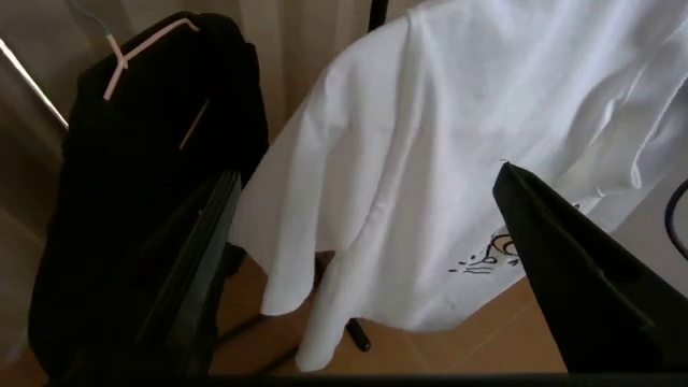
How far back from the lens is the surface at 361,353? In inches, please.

Approximately 47.1 inches

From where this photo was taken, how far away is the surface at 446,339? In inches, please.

Approximately 48.2 inches

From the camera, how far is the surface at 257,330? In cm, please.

Approximately 119.7 centimeters

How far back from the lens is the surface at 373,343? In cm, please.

Approximately 121.6 centimeters

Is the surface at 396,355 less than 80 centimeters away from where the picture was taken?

No

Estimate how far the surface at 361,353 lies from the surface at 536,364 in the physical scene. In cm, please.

Approximately 59.9 centimeters

